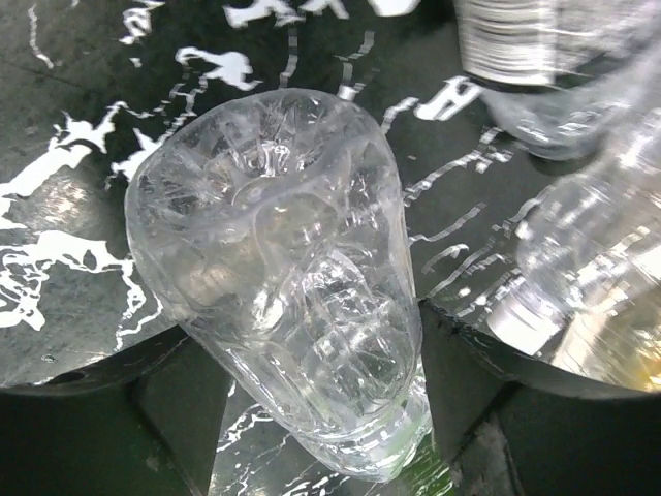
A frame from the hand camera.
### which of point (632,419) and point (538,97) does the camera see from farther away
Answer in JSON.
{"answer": "point (538,97)"}

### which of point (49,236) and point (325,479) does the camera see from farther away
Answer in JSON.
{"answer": "point (325,479)"}

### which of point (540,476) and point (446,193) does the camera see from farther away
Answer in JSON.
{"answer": "point (446,193)"}

